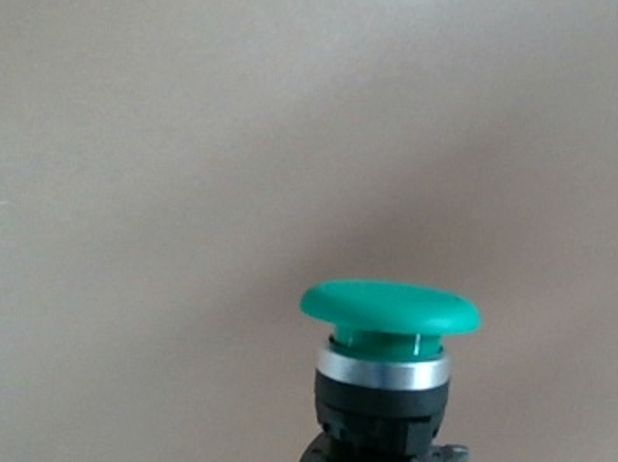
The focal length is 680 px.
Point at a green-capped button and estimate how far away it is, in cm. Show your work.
Location: (389, 322)
Endpoints: (317, 320), (478, 320)
Span in the image = 478 - 317 = 161 px
Physical span ≈ 3.5 cm
Distance = focal length · physical span / span in the image = 680 · 3.5 / 161 = 14.8 cm
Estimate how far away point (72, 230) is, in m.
0.401
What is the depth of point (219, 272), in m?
0.412
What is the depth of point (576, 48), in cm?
36.8
